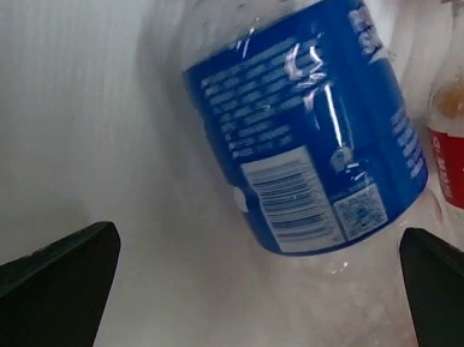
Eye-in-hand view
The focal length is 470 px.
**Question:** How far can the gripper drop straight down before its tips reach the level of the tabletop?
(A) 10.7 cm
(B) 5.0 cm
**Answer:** B

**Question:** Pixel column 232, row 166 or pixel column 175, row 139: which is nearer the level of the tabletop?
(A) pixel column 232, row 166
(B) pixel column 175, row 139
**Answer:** B

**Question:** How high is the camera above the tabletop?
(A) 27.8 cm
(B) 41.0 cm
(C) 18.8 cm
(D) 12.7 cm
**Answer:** C

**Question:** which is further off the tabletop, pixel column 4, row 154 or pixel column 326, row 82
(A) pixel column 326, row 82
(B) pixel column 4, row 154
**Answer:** A

